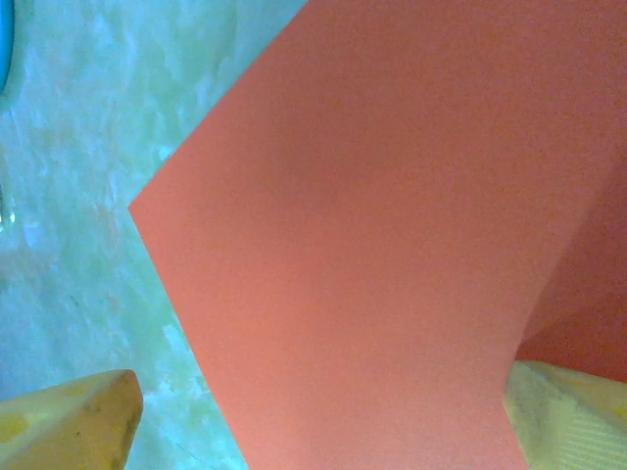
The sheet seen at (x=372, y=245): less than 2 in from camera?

No.

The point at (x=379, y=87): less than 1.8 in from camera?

No.

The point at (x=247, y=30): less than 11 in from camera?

Yes.

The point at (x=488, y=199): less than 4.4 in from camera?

Yes.

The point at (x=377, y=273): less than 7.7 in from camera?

Yes.

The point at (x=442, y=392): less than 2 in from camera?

No.

